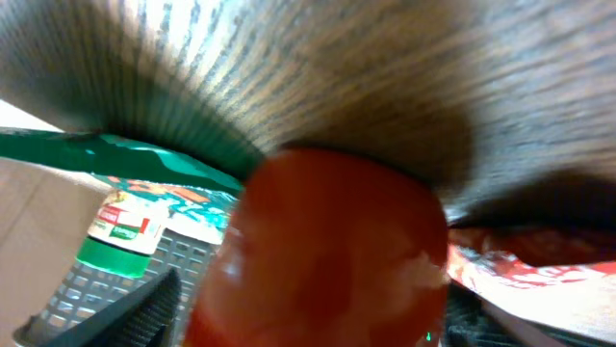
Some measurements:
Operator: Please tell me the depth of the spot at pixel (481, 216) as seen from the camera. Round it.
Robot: 3 inches
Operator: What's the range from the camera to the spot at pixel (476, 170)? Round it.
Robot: 2 inches
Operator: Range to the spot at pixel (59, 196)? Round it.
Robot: 33 inches
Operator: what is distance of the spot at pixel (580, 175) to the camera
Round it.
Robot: 2 inches
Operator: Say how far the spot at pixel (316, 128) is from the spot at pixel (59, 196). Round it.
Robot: 41 inches
